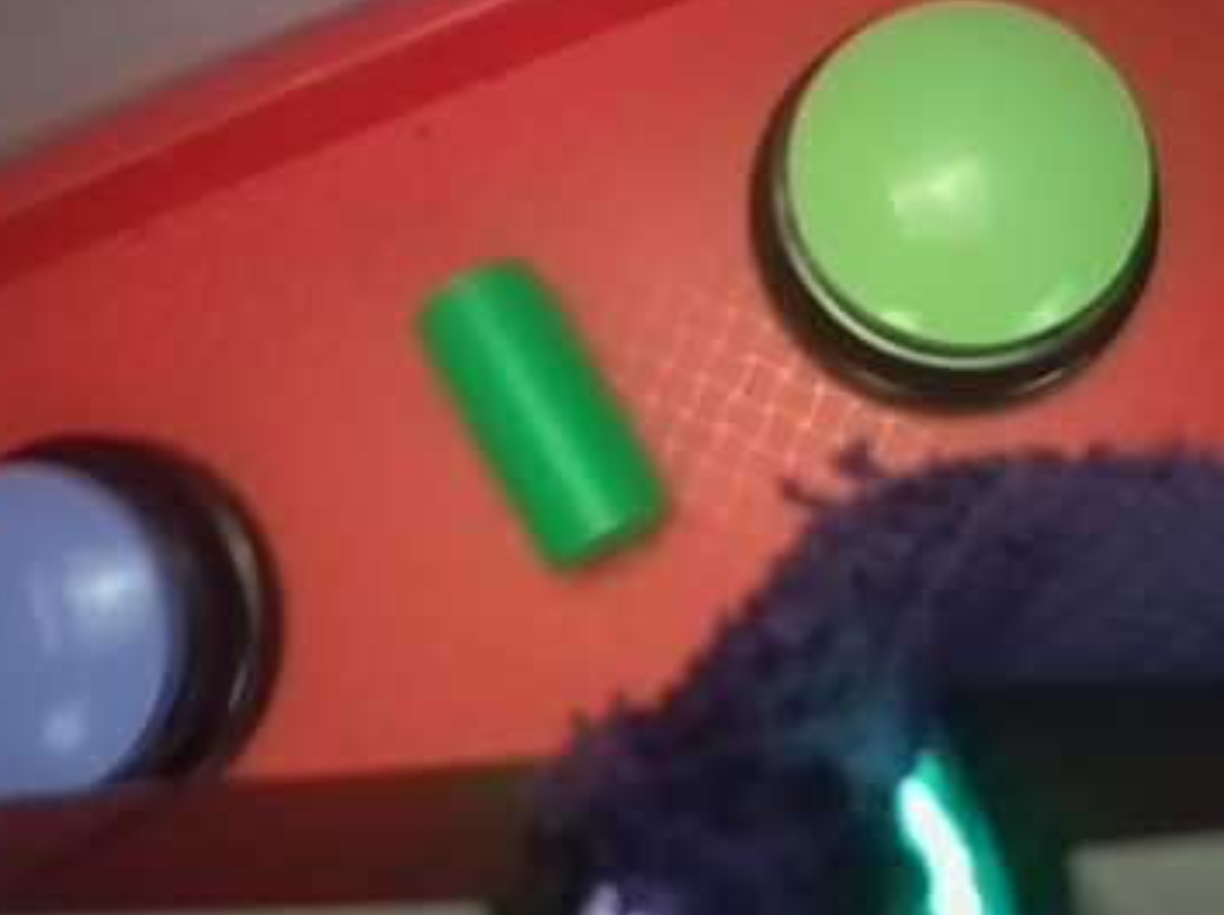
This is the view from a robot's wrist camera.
physical length of the green cylinder ... 66 mm.
